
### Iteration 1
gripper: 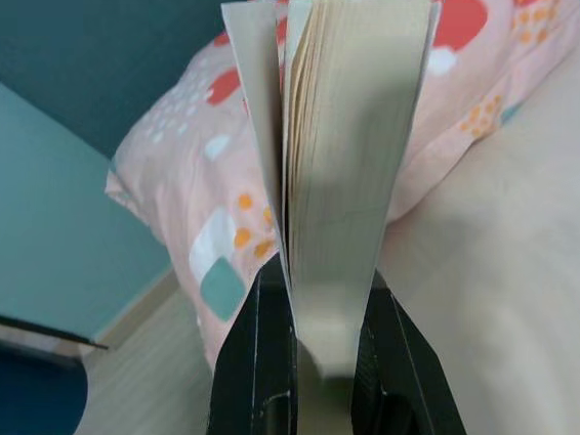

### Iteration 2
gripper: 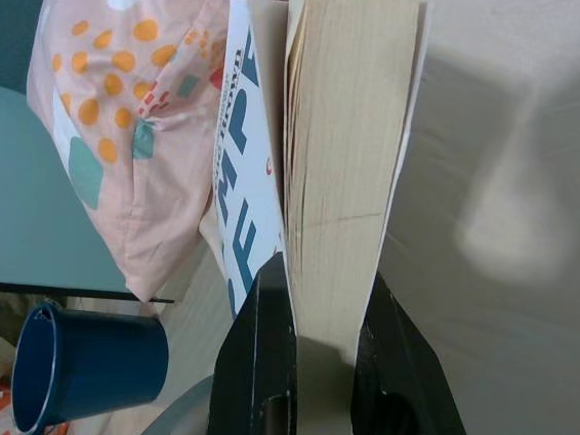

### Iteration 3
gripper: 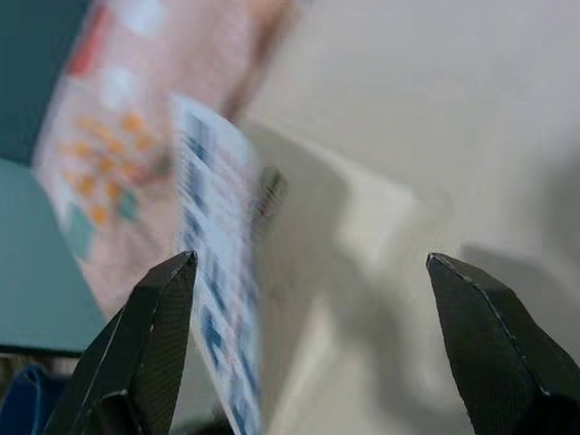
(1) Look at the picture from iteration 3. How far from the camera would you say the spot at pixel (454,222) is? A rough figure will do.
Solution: 16 cm.
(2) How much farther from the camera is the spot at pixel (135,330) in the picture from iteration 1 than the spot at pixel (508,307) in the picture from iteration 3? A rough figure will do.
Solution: 92 cm.
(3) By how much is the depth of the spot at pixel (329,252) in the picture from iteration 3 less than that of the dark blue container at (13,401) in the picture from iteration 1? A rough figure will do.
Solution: 64 cm.
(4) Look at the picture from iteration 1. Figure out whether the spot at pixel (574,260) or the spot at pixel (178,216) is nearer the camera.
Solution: The spot at pixel (574,260).
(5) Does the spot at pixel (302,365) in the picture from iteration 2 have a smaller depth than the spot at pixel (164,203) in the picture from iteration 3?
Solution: Yep.
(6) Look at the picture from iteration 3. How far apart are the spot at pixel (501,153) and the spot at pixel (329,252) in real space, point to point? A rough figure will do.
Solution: 8 cm.
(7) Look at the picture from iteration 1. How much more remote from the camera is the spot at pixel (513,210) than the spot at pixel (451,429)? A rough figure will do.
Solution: 27 cm.
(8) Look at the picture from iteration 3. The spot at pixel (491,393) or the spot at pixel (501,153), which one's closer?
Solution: The spot at pixel (491,393).
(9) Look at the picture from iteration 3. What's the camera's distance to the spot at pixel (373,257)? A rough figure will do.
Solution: 18 cm.
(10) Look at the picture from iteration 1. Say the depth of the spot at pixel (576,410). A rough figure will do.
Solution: 25 cm.
